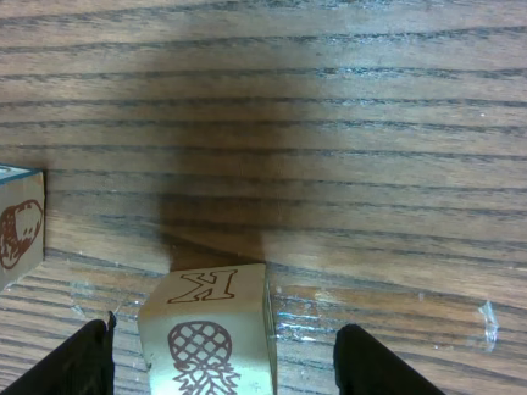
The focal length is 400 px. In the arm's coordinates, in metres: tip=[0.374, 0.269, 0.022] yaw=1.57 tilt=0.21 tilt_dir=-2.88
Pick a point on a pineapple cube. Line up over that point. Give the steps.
Pineapple cube: pixel (207, 343)
Where the gripper would land: (233, 343)
Offset right in the image ≈ -0.005 m
Offset up in the image ≈ 0.001 m
Image right, in the arm's axes = (cos(yaw), sin(yaw)) = (cos(1.57), sin(1.57)) = (0.001, 1.000)
Image up, in the arm's axes = (-sin(yaw), cos(yaw)) = (-1.000, 0.001)
Move = offset right × image right + offset up × image up = -0.005 × (0.001, 1.000) + 0.001 × (-1.000, 0.001) = (-0.001, -0.005) m
New position = tip + move = (0.374, 0.269) + (-0.001, -0.005) = (0.373, 0.264) m
Distance to move = √((-0.001)² + (-0.005)²) = 0.005 m
Lined up before moving (within 0.02 m)? 0.005 < 0.02, so yes
